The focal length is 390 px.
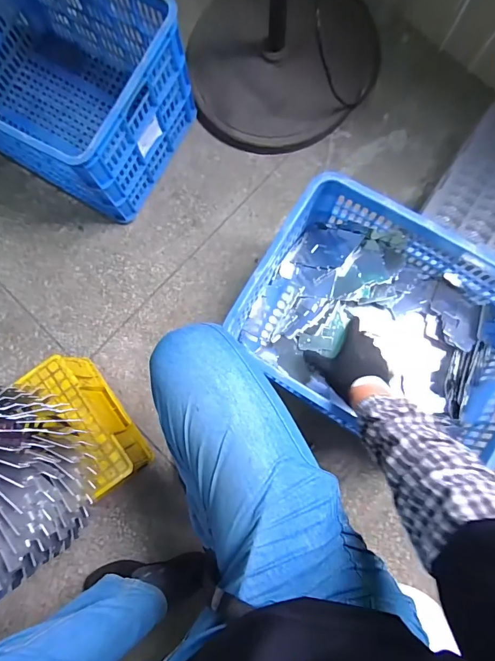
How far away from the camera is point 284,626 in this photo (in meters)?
0.315

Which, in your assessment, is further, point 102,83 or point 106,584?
point 102,83

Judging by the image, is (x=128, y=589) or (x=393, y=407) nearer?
(x=393, y=407)

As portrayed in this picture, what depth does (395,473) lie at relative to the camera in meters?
0.433

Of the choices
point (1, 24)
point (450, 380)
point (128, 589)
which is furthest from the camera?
point (1, 24)

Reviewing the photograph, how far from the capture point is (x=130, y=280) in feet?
2.909

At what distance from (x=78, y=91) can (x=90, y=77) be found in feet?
0.130

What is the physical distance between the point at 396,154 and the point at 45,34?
80.1cm

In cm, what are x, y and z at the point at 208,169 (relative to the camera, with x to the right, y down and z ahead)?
(-9.2, -34.9, 91.5)

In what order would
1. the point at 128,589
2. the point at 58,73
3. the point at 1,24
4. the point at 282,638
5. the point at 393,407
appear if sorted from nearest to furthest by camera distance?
1. the point at 282,638
2. the point at 393,407
3. the point at 128,589
4. the point at 1,24
5. the point at 58,73

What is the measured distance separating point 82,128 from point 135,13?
0.845 ft

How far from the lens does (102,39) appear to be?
0.848 meters

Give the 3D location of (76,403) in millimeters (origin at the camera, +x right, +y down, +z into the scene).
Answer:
(-334, 147, 714)

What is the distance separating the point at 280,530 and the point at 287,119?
805 mm

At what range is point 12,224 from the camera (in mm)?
891

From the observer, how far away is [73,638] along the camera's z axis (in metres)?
0.499

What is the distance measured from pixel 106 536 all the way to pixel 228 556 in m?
0.486

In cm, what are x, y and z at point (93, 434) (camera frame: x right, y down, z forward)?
(-30.1, 20.6, 71.2)

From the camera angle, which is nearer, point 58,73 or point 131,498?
point 131,498

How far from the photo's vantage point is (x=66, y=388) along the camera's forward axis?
2.372ft

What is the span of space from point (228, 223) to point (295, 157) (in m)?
0.202

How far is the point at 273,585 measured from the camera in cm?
40.2

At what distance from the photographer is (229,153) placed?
92.1 centimetres
